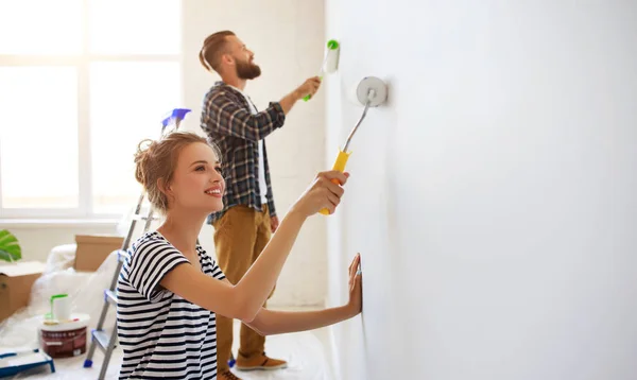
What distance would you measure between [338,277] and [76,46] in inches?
123

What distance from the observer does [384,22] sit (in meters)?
1.03

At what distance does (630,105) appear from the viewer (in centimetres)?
28

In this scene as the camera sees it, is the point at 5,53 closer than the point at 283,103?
No

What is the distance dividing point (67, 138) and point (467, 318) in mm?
4627

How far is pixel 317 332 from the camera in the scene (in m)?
3.55

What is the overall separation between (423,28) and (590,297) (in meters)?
0.46

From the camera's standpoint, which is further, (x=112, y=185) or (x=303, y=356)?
(x=112, y=185)

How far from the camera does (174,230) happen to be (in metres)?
1.34

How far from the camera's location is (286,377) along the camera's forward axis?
2.78 meters

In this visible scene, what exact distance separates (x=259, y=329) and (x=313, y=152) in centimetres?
304

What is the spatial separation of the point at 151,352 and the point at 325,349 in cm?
203

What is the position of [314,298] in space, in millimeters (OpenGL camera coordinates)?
(-24, -712, -4352)

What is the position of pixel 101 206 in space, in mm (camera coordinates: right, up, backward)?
(-1537, -117, -4711)

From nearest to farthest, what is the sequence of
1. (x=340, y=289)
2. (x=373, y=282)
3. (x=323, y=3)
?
(x=373, y=282) → (x=340, y=289) → (x=323, y=3)

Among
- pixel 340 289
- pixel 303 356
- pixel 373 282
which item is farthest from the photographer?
pixel 303 356

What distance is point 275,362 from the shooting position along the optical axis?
2.87 metres

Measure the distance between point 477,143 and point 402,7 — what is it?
1.32 ft

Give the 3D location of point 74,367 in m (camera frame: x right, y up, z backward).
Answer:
(-1.10, -0.80, -3.00)

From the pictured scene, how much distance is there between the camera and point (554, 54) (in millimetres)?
359

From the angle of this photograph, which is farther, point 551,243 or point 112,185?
point 112,185

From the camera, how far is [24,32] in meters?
4.71

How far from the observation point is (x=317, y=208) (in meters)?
1.11
